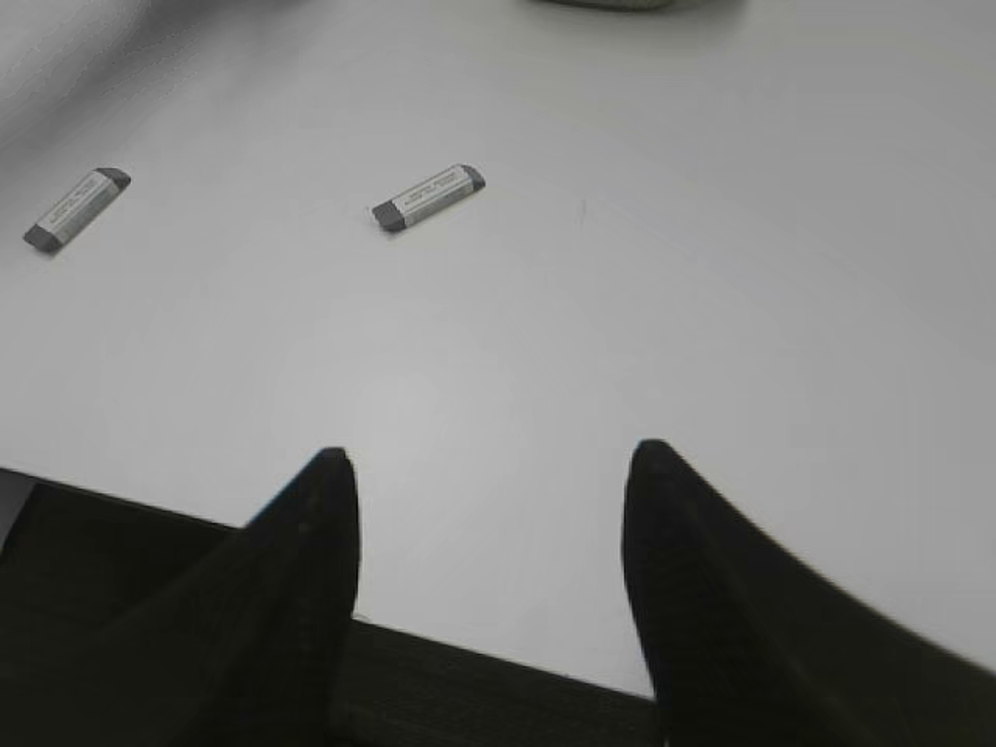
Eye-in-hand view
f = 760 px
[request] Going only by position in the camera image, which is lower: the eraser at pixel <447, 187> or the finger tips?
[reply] the finger tips
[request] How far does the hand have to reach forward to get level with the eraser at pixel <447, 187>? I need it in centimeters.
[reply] 31.3 centimeters
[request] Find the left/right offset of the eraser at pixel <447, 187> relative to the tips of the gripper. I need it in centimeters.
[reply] left 1.9 centimeters
